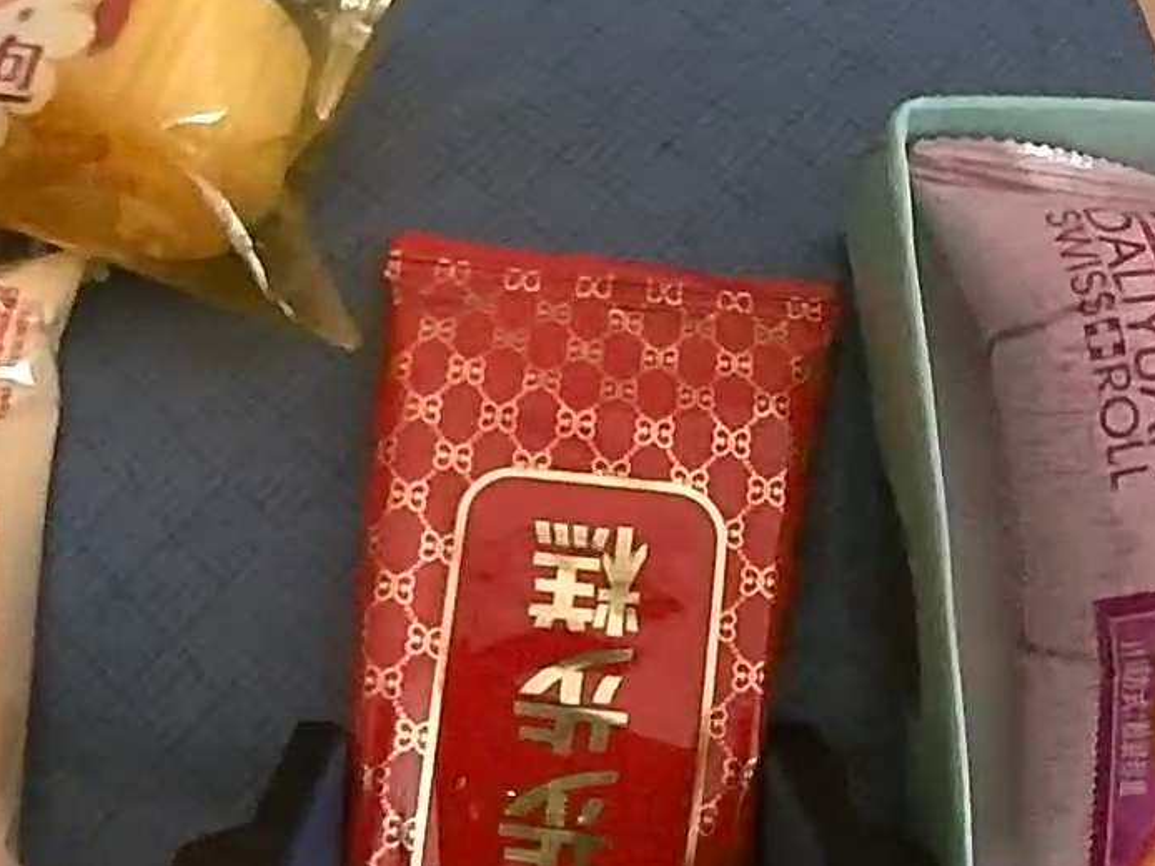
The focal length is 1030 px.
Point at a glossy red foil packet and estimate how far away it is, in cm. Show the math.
Pixel: (593, 442)
Opposite edges: (359, 677), (762, 723)
Size in the image = √((762 − 359)² + (723 − 677)²) = 406 px
True size ≈ 4.2 cm
Depth = focal length × true size ÷ size in the image = 1030 × 4.2 ÷ 406 = 10.7 cm
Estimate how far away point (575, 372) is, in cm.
10.7
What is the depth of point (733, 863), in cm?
9.9
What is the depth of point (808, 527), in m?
0.111
